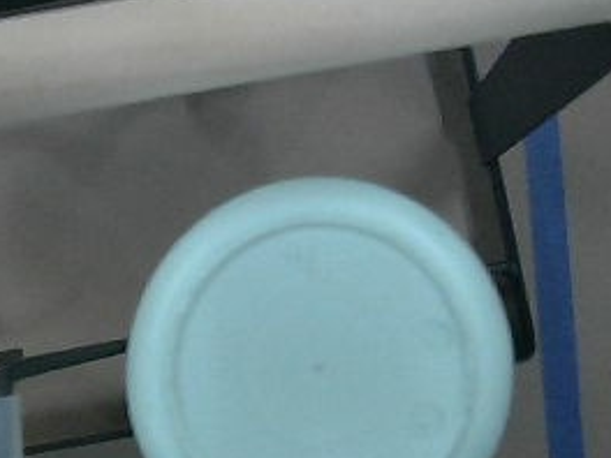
Find the real distance, not the image one, between the surface at [267, 128] and the surface at [570, 301].
Approximately 102 millimetres

Find the real distance, not the image one, between the surface at [454, 146] and the surface at [197, 8].
Approximately 186 millimetres

Find the real distance, not the image one, between the surface at [70, 424] and the surface at [47, 378].
Approximately 15 millimetres

What's the range from the camera to the surface at [454, 146]?
Approximately 319 millimetres

Could you figure out which of the surface at [267, 128] and the surface at [197, 8] is farther away?
The surface at [267, 128]

How far into the scene is the surface at [477, 40], counting from the camera?
Approximately 145 millimetres

